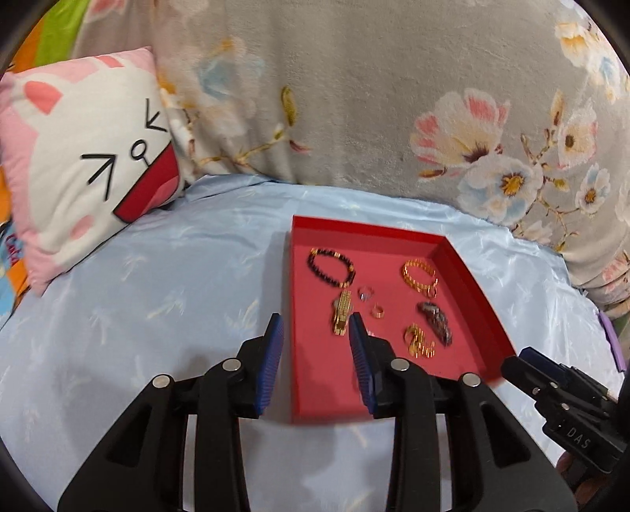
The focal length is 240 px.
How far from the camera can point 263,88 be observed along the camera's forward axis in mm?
322

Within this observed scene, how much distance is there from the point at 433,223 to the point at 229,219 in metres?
0.354

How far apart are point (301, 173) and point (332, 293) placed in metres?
0.261

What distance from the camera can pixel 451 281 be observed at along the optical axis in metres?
0.318

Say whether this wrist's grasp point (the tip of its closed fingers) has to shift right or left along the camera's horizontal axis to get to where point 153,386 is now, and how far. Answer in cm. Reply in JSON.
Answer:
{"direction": "left", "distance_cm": 5.3}

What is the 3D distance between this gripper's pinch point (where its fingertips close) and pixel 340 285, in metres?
0.160

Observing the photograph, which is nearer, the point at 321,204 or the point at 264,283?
the point at 264,283

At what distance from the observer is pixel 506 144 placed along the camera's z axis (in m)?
0.318

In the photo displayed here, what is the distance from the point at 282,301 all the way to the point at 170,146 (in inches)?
14.00

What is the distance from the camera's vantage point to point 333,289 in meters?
0.286

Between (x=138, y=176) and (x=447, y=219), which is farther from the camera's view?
(x=447, y=219)

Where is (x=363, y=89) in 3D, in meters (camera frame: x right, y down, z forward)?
(0.077, -0.264, 0.314)

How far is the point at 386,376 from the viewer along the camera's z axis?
0.073 meters

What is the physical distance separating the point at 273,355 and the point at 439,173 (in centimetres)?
45.5

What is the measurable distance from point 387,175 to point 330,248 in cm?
20.6

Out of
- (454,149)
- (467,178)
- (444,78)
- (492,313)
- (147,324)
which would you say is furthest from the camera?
(467,178)

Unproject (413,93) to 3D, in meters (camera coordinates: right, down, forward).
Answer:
(0.158, -0.261, 0.302)

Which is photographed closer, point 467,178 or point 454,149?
point 454,149

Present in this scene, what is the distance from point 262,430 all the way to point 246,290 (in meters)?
0.152

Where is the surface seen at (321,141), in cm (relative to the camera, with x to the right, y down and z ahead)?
(1.0, -19.9, 39.2)

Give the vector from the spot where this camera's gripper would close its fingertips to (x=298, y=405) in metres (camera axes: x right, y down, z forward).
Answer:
(-0.010, 0.059, 0.000)

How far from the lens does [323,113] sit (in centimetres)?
35.2

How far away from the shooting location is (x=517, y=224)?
451 millimetres

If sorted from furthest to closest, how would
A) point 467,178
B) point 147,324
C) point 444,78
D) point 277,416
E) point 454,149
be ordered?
point 467,178 → point 454,149 → point 444,78 → point 147,324 → point 277,416

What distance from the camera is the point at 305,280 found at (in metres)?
0.287

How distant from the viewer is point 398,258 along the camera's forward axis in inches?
13.97

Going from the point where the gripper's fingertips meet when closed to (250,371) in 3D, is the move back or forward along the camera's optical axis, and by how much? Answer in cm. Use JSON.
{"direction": "back", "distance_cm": 5.5}
